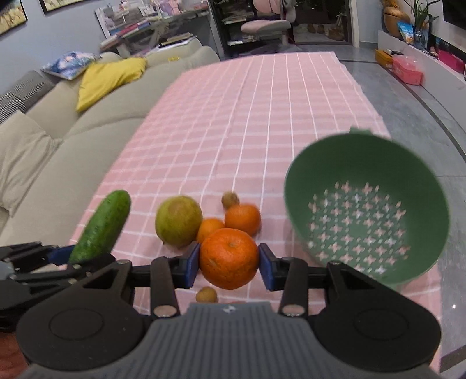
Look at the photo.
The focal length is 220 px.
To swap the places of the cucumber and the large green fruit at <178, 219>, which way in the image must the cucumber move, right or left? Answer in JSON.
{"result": "right"}

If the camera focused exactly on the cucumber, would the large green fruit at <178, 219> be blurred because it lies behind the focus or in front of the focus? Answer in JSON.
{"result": "behind the focus"}

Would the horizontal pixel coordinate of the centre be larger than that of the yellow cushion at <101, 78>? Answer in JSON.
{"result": "yes"}

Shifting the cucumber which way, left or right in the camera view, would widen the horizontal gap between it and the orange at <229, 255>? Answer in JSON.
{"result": "left"}

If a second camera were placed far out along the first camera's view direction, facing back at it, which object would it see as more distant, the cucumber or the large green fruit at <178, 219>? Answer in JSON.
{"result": "the cucumber"}

